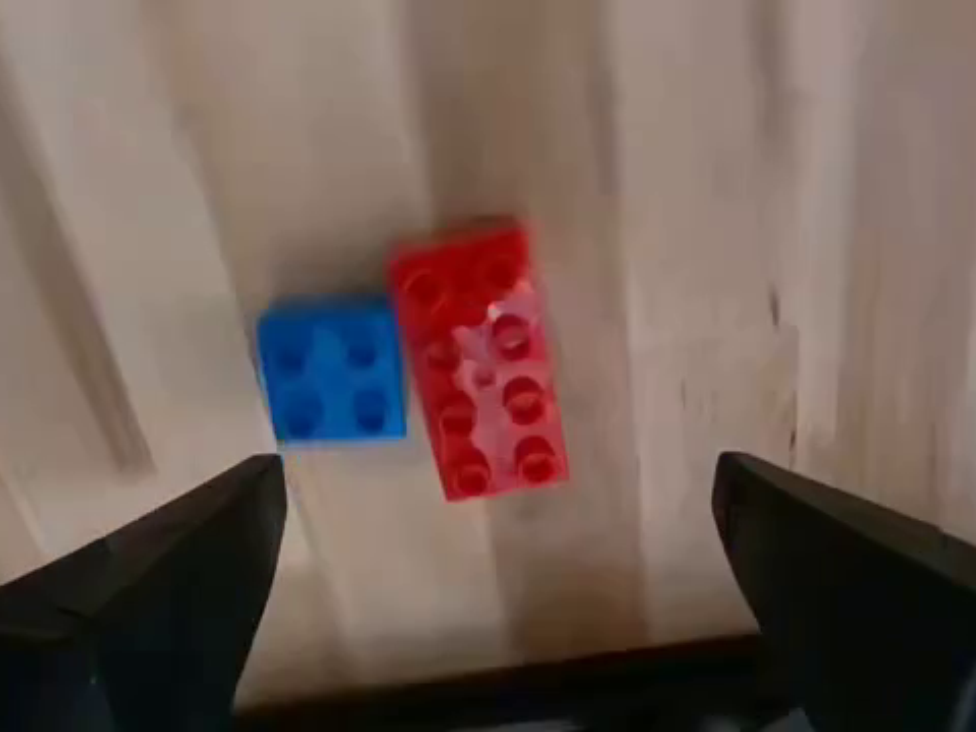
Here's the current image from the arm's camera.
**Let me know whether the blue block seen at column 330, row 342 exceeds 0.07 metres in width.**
No.

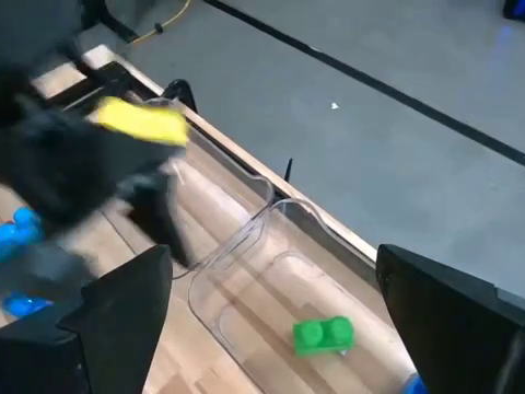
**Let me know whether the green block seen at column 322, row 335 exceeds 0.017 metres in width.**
Yes.

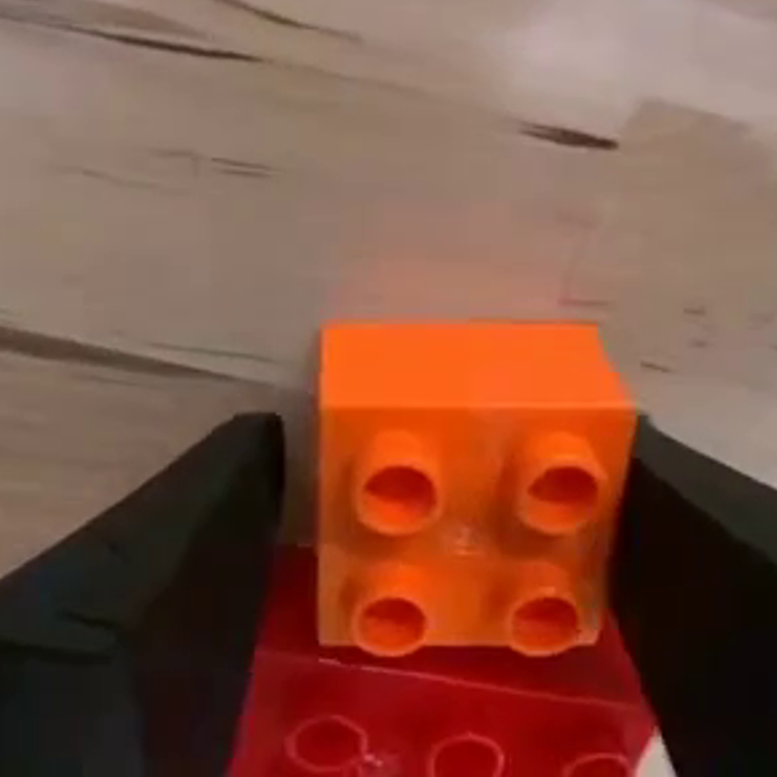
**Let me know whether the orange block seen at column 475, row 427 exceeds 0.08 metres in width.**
No.

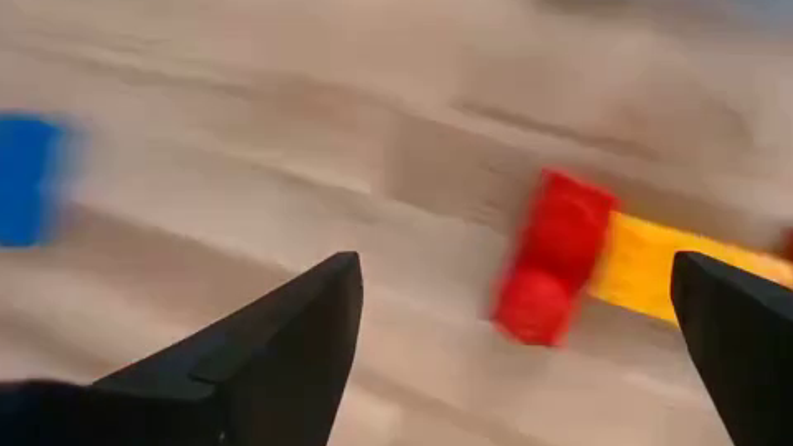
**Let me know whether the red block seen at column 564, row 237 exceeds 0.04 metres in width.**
No.

